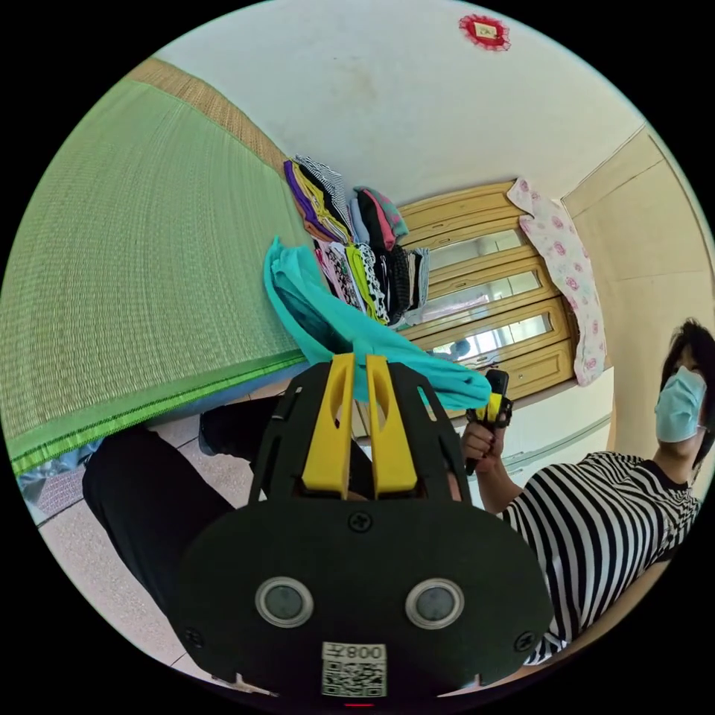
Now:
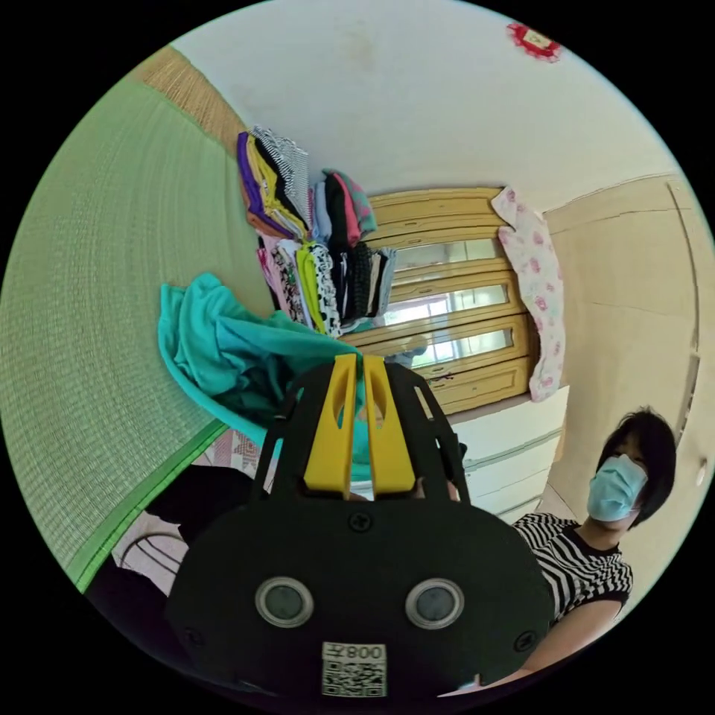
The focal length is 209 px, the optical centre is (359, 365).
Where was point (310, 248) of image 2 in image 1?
[356, 246]
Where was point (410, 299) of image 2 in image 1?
[448, 293]
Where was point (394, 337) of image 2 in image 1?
[437, 331]
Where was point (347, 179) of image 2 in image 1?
[376, 193]
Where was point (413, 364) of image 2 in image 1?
[457, 356]
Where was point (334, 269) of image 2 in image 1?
[377, 265]
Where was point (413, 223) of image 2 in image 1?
[440, 225]
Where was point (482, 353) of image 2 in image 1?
[524, 340]
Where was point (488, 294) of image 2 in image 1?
[522, 282]
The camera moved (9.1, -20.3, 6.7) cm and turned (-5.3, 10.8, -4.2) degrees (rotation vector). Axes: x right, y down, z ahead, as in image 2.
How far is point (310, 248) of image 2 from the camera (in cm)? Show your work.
Match in image 1: (356, 246)
Lens distortion: too large to triangulate
Depth by eye ≈ 96.5 cm
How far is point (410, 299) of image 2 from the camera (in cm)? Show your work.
Match in image 1: (448, 293)
Lens distortion: too large to triangulate
Depth by eye ≈ 203.6 cm
